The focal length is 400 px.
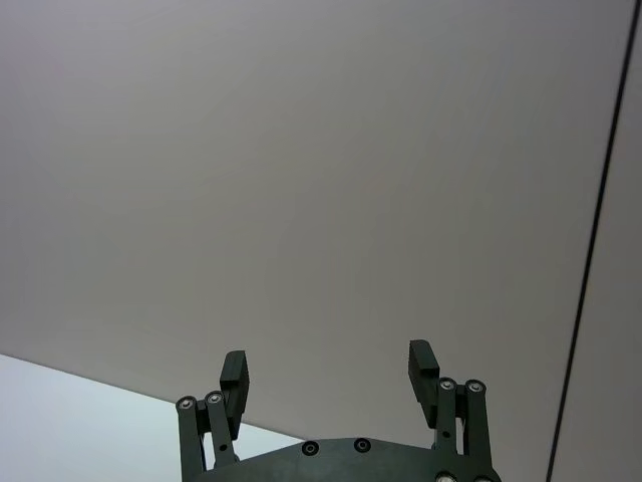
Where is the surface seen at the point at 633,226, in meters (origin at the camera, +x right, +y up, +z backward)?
(0.252, 0.012, -0.313)

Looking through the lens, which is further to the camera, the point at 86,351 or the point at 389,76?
the point at 86,351

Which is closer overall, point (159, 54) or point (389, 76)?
point (389, 76)

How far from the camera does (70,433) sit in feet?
1.71

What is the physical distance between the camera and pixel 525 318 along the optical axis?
1.195 feet

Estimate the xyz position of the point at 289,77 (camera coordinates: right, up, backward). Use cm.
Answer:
(-2.9, 15.7, -37.9)

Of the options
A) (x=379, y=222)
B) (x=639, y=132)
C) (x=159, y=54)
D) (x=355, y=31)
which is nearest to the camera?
(x=639, y=132)

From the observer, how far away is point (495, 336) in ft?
1.24

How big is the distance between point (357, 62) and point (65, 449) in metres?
0.57

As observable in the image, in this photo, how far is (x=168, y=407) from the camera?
570 mm

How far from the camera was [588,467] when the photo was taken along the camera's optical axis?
0.38 metres

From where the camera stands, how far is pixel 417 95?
13.50 inches

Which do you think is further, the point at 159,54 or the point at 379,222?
the point at 159,54

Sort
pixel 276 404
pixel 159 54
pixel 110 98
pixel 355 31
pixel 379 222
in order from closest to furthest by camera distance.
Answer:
pixel 355 31, pixel 379 222, pixel 159 54, pixel 110 98, pixel 276 404

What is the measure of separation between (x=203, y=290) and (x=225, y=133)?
0.20 metres

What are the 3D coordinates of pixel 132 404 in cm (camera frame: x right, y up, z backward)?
(-27.3, -23.8, -57.4)

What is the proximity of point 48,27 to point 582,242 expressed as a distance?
615 millimetres

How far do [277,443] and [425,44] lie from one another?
0.48 metres

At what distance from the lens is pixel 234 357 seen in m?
0.16

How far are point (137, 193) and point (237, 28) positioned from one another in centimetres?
23.3

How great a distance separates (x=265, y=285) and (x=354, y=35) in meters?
0.28

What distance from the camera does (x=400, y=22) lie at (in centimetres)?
33.1

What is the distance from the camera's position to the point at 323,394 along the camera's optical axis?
0.48 m
